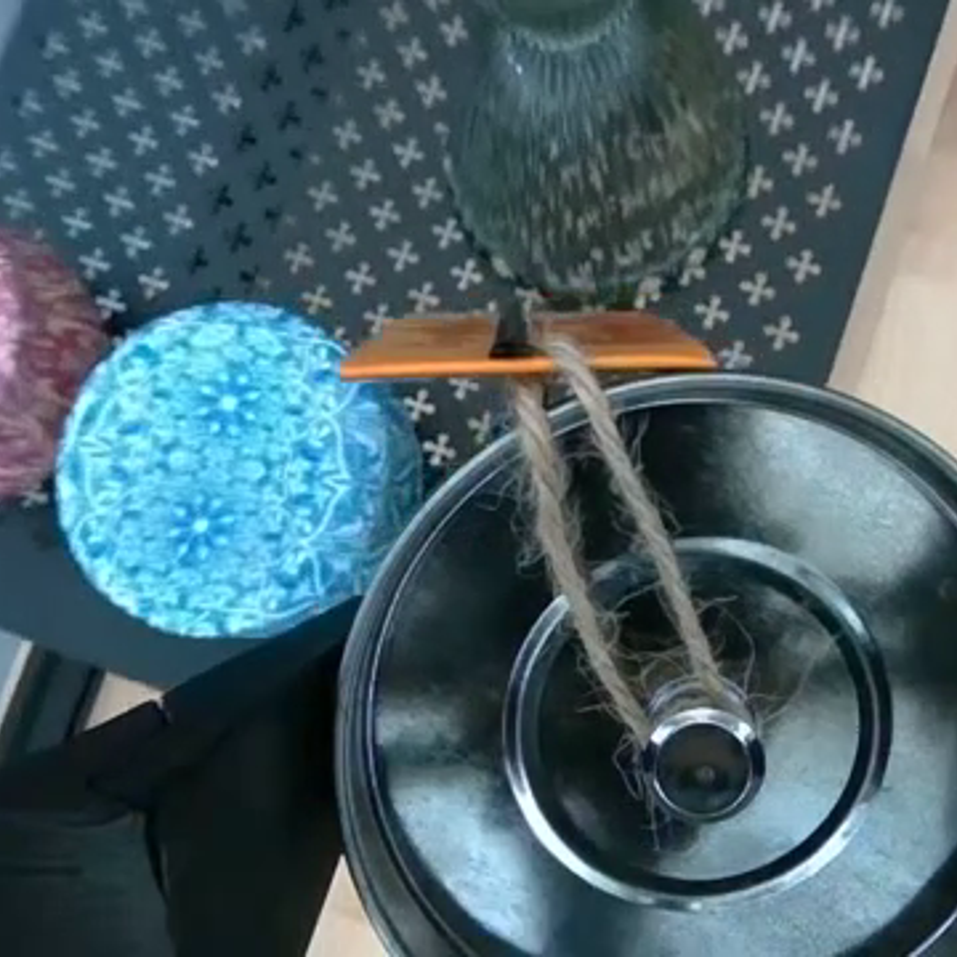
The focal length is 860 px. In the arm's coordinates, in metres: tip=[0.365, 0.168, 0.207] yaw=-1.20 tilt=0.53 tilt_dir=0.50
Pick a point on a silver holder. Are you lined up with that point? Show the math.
Silver holder: at (700, 719)
Spot straight below the gripper: (682, 637)
Gap right in the image ≈ 0.002 m
Gap up in the image ≈ -0.007 m
Image right, in the arm's axes = (cos(yaw), sin(yaw)) = (cos(-1.20), sin(-1.20)) = (0.362, -0.932)
Image up, in the arm's axes = (-sin(yaw), cos(yaw)) = (0.932, 0.362)
Move = gap right · image right + gap up · image up = 0.002 · (0.362, -0.932) + (-0.007) · (0.932, 0.362) = (-0.006, -0.004) m
Target = tip + move = (0.365, 0.168) + (-0.006, -0.004) = (0.359, 0.164) m
Distance to move = √((-0.006)² + (-0.004)²) = 0.007 m
Lined up (within 0.02 m)? 0.007 < 0.02, so yes
